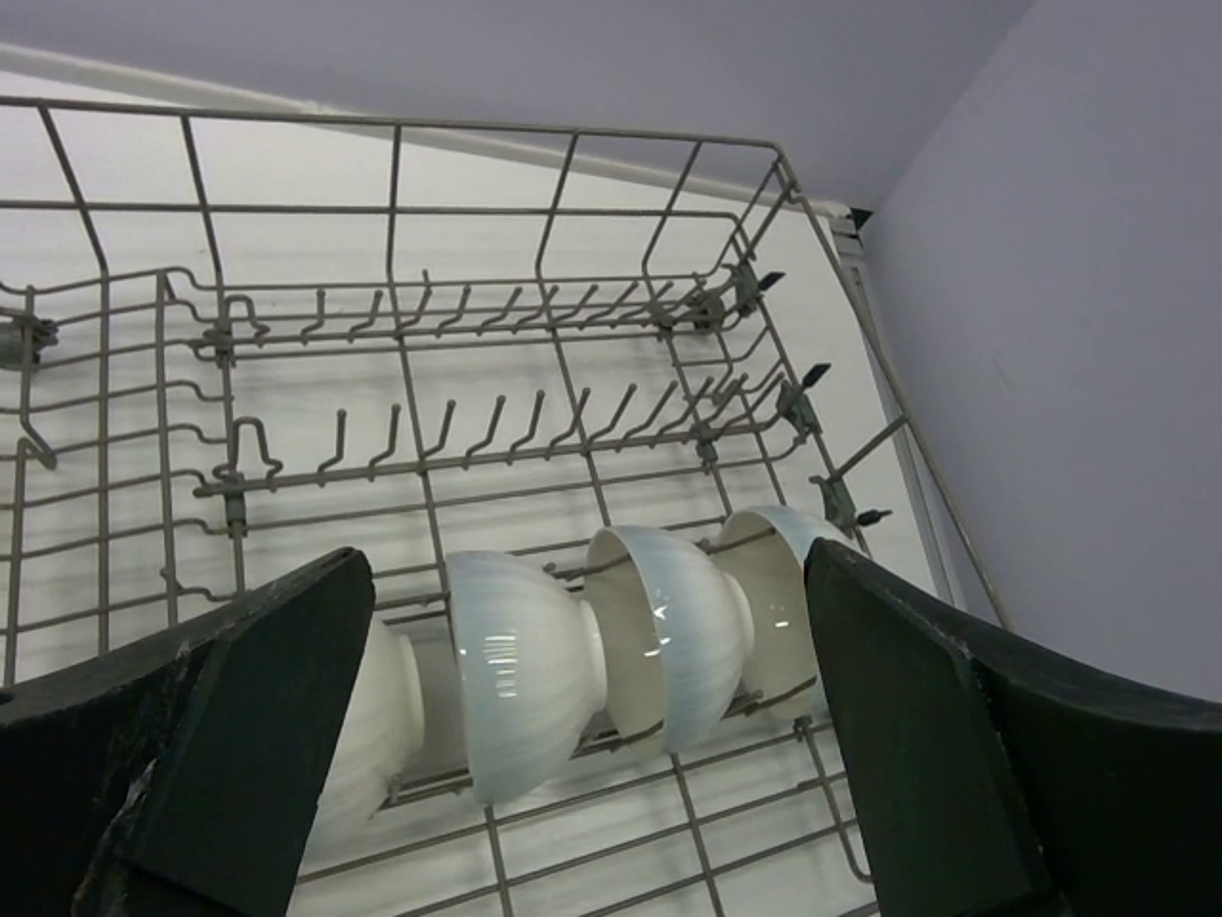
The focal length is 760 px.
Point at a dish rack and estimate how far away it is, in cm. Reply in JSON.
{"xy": [298, 335], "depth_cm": 50.6}
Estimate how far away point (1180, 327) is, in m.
0.474
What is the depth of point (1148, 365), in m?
0.493
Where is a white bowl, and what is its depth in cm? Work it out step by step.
Location: (527, 644)
Endpoints: (518, 561), (543, 781)
Size in pixels = sqrt((543 - 518)^2 + (781 - 561)^2) = 221 px
Physical size: about 9.5 cm
Distance = focal length * physical size / size in pixels = 760 * 9.5 / 221 = 32.7 cm
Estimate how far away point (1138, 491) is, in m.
0.492
